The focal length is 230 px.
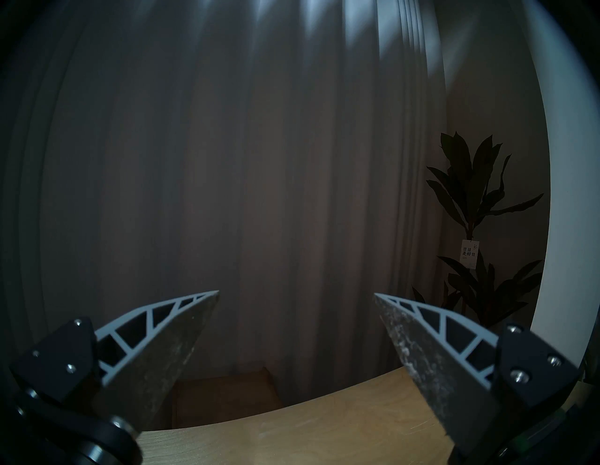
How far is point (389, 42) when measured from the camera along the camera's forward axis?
1.05 m

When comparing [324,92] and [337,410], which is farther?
[324,92]

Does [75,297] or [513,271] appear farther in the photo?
[513,271]

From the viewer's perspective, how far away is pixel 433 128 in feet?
4.03

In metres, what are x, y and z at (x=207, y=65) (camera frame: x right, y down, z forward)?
(-0.329, -0.609, 0.757)

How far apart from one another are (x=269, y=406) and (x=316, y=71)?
53.30 inches

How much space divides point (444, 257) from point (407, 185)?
41.0 cm

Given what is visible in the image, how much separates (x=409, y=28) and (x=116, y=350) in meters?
1.77

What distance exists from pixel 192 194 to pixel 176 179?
2.82 inches

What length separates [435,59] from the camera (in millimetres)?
1236

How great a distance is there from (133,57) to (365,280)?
4.289 feet

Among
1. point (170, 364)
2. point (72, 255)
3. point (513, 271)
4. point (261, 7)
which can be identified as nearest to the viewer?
point (170, 364)

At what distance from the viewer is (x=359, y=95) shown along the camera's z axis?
39.05 inches

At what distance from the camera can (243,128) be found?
82.4 centimetres

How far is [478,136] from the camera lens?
1169mm

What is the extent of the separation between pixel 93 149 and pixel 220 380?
0.99 metres

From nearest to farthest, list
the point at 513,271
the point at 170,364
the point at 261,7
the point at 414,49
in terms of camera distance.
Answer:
the point at 170,364, the point at 261,7, the point at 513,271, the point at 414,49

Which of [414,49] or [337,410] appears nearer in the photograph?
[337,410]

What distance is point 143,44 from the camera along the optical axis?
64.1 centimetres

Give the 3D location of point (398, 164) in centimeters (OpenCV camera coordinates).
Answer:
(50.5, -33.0, 109.5)

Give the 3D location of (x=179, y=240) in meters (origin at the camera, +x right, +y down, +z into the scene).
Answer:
(-0.407, 0.032, 0.772)

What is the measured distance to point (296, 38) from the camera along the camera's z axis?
0.88m

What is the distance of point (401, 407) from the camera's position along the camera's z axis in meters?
0.39
